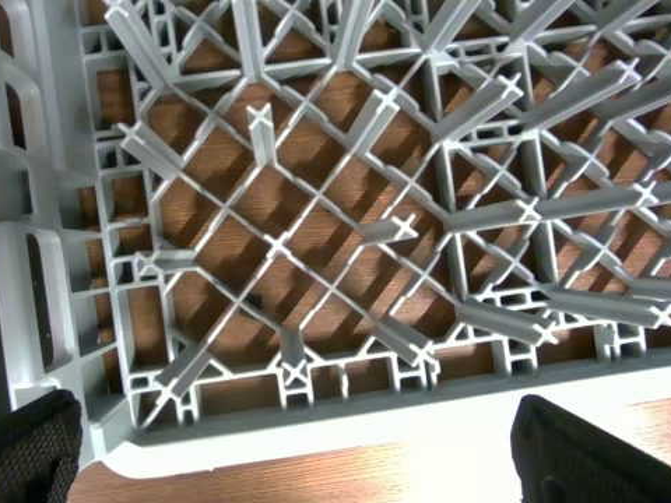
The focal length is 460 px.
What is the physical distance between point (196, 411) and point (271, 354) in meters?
0.054

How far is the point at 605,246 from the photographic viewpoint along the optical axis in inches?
11.03

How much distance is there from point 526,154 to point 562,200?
0.045 metres

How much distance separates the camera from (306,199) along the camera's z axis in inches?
10.95

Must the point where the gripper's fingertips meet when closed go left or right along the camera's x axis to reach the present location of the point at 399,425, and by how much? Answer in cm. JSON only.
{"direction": "right", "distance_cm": 4.4}

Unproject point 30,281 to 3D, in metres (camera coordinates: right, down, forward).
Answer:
(-0.124, 0.012, 0.173)

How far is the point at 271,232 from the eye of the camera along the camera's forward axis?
10.86 inches

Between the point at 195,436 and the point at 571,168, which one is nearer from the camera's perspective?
the point at 195,436

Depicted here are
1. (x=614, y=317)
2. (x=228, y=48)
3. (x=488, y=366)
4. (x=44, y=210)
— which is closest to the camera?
(x=44, y=210)

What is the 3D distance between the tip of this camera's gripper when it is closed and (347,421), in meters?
0.169

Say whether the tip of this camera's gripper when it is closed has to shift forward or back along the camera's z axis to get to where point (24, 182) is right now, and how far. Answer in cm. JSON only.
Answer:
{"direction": "forward", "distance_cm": 9.1}

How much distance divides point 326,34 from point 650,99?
179 mm

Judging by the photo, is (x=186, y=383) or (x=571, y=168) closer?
(x=186, y=383)

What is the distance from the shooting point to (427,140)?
28.6 centimetres

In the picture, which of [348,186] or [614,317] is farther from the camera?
[348,186]

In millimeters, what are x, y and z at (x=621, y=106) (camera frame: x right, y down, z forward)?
(165, -84, 277)

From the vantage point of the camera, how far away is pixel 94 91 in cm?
25.6

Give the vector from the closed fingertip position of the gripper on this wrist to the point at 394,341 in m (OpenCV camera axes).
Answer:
(0.039, 0.012, 0.144)

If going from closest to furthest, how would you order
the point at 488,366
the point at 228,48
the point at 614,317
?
the point at 614,317
the point at 228,48
the point at 488,366

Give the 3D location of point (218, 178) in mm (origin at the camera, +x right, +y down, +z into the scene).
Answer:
(-72, -45, 272)

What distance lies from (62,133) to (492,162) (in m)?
0.233

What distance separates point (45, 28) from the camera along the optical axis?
20.7 centimetres

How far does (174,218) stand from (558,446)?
9.35 inches

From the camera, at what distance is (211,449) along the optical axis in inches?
9.53

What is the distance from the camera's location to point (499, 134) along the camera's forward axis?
0.920 ft

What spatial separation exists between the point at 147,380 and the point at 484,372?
204mm

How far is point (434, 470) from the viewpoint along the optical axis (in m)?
0.293
